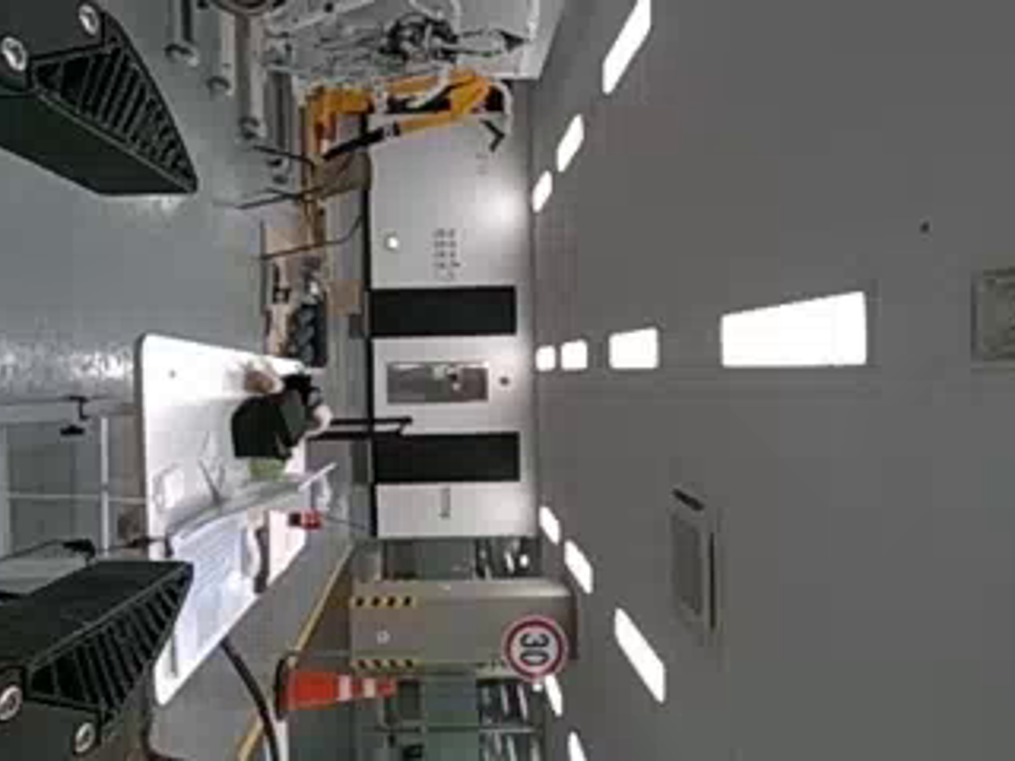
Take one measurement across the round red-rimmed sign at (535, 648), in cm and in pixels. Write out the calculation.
Real span ~ 47.3 cm
Edge pixels: (502, 648), (566, 648)
Span in pixels = 566 - 502 = 64 px
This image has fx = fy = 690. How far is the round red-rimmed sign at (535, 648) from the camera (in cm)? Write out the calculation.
Depth = focal length * real span / span in pixels = 690 * 47.3 / 64 = 510.0 cm
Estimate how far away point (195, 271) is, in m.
3.361
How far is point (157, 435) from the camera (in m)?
1.119
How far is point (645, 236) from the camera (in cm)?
492.4
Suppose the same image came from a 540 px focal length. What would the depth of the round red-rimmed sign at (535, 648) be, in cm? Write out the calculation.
Depth = focal length * real span / span in pixels = 540 * 47.3 / 64 = 399.1 cm
